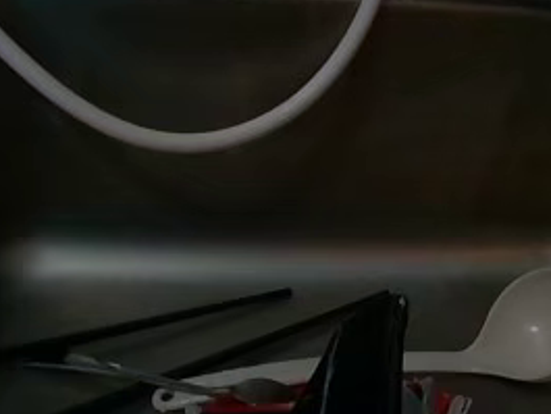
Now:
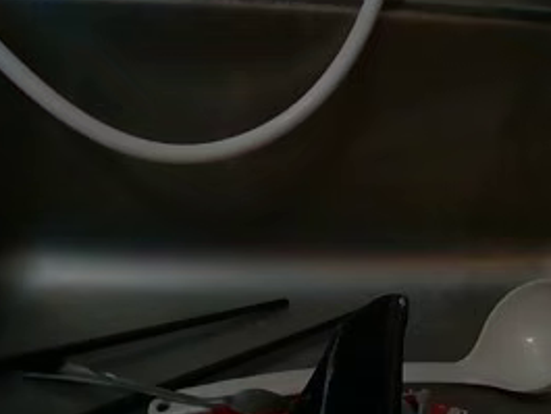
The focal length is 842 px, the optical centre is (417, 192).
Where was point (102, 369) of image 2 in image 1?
[106, 358]
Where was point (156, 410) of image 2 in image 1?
[160, 400]
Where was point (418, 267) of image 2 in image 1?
[422, 256]
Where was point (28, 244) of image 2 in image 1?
[31, 234]
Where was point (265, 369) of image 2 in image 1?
[269, 358]
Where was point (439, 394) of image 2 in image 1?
[443, 382]
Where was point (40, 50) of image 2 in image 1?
[42, 40]
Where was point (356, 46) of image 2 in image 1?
[359, 34]
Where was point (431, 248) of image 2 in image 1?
[435, 237]
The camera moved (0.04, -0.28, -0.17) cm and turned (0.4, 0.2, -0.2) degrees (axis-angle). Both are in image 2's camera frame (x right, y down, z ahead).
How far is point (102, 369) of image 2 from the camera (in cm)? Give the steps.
Same point in image 1: (106, 358)
Lens distortion: small
With the camera's turn undone = (106, 358) rotated by (-0.4, -0.2, 0.2) degrees = (102, 363)
Disparity in y = 363 − 369 = -6 px, too small to triangulate
Estimated depth ≈ 47.8 cm
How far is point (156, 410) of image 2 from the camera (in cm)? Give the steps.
Same point in image 1: (160, 400)
Lens distortion: small
With the camera's turn undone = (160, 400) rotated by (-0.4, -0.2, 0.2) degrees = (156, 406)
Disparity in y = 406 − 410 = -4 px, too small to triangulate
Estimated depth ≈ 46.1 cm
